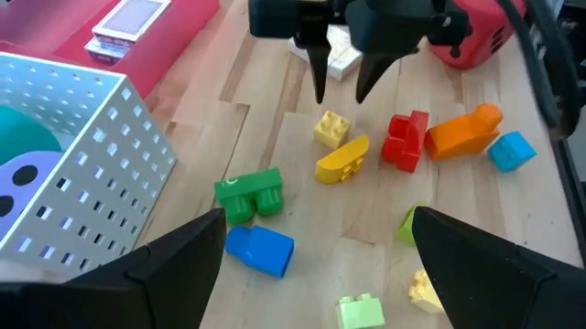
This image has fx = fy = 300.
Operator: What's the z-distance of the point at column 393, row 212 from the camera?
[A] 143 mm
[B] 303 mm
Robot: [B] 303 mm
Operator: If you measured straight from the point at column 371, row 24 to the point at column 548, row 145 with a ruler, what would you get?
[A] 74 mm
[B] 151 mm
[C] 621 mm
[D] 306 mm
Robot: [D] 306 mm
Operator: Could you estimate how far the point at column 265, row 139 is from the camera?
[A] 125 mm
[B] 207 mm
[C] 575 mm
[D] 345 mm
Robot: [D] 345 mm
